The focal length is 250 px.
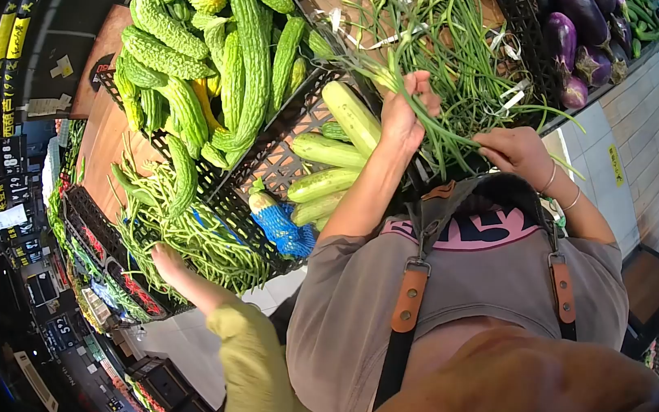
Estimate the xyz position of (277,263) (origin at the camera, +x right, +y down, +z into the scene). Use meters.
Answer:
(-0.131, 0.145, 0.614)

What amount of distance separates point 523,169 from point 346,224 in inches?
10.37

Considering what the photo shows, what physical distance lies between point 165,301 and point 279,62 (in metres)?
1.034

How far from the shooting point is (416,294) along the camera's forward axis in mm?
206

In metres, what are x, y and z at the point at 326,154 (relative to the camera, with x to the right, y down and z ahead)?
(-0.006, -0.102, 0.488)

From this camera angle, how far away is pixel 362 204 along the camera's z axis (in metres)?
0.355

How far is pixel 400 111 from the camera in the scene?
0.300 metres

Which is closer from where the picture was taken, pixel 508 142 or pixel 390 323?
pixel 390 323

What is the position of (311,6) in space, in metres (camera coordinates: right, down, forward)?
(-0.042, -0.398, 0.382)

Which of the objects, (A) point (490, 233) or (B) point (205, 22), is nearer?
(A) point (490, 233)

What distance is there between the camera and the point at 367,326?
0.648ft

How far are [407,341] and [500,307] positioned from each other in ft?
0.282

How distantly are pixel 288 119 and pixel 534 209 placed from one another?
48.4 centimetres

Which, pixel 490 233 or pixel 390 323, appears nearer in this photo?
pixel 390 323

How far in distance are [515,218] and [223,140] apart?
497 millimetres

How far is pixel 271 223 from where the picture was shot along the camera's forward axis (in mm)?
581

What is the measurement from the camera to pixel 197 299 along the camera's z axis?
1.592ft

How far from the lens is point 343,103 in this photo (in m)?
0.422

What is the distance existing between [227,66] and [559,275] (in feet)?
1.701

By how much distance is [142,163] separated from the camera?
2.063 ft

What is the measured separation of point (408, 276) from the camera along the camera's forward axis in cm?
22.3

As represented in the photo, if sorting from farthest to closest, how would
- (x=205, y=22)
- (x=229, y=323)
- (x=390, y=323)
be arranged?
(x=229, y=323) → (x=205, y=22) → (x=390, y=323)

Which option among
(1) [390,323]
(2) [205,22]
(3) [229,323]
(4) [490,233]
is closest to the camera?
(1) [390,323]
